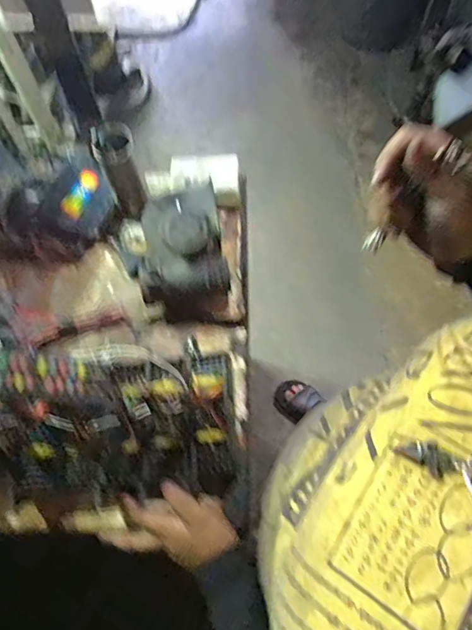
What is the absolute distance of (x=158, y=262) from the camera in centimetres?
57.1

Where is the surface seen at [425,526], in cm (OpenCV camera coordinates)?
(9.6, 10.7, 22.9)

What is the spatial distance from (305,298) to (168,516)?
116.4 centimetres

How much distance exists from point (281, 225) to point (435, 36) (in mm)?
1056

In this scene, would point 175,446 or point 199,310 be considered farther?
point 199,310

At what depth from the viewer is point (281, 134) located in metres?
1.864

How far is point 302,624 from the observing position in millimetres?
253

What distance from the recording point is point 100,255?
0.639 meters

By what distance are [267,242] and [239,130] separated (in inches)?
22.01

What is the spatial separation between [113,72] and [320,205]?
1.070 metres

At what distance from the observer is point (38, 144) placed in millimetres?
1745

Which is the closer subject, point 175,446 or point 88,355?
point 175,446

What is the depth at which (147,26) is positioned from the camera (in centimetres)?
217.5

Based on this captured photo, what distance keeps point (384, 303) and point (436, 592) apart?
1377mm

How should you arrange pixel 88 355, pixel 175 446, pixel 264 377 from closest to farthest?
pixel 175 446 < pixel 88 355 < pixel 264 377

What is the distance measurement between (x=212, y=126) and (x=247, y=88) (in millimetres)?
221

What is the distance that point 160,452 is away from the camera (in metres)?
0.499

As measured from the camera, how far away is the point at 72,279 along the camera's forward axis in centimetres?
62.8

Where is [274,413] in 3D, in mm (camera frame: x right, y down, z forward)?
(119, 300, 1387)

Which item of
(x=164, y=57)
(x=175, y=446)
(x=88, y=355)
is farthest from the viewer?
(x=164, y=57)

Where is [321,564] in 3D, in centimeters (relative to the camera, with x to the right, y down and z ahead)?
(4.9, 14.3, 26.1)

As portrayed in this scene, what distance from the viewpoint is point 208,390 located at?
1.705ft

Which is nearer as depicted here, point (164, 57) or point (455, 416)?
point (455, 416)
